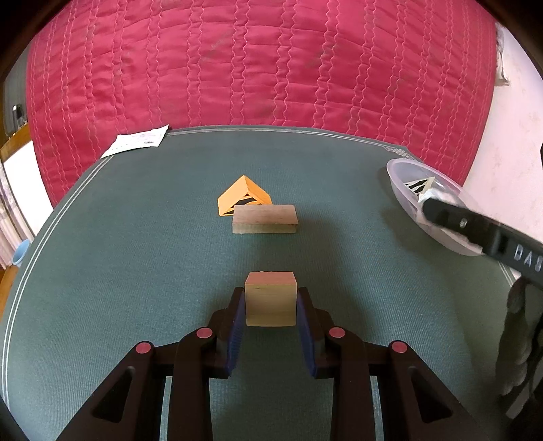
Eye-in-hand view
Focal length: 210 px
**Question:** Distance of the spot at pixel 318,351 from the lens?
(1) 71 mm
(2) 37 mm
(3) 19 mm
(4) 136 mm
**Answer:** 1

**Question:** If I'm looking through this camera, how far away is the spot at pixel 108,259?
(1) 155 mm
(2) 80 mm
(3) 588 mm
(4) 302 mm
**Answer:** 1

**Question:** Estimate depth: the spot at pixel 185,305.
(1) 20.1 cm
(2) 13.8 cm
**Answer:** 2

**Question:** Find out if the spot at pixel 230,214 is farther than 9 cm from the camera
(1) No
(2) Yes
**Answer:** 2

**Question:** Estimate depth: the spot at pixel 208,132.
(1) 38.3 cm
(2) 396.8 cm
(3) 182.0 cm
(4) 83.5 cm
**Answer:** 1

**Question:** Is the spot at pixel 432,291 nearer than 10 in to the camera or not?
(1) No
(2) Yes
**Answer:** 2

